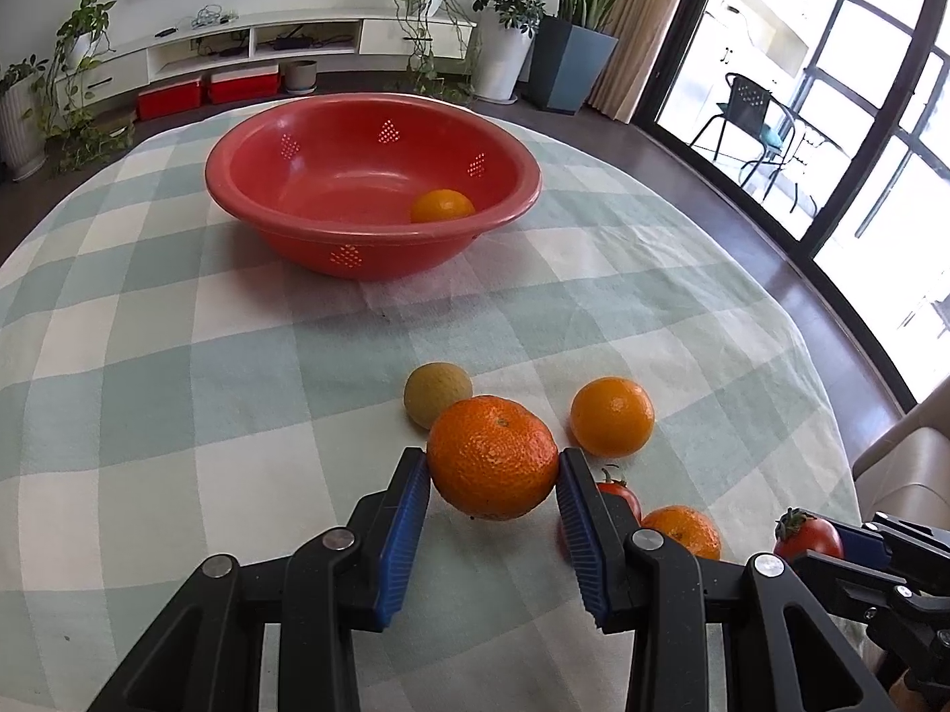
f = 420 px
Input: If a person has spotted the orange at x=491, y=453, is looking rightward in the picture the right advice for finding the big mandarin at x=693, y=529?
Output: yes
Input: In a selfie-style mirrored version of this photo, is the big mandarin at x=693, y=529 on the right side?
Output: no
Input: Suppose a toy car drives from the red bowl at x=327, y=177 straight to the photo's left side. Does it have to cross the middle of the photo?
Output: no
